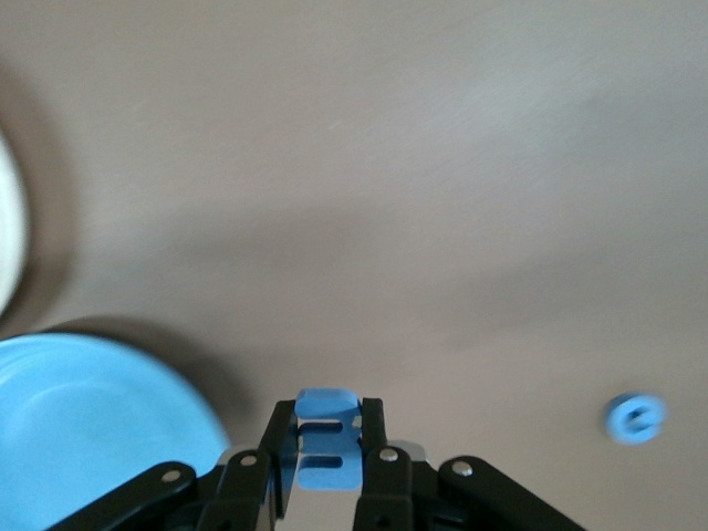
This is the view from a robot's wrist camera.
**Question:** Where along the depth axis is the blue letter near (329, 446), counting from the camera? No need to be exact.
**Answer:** approx. 146 mm

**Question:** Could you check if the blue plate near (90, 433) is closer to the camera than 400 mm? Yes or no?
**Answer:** yes

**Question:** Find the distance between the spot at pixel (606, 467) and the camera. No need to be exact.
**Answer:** approx. 288 mm

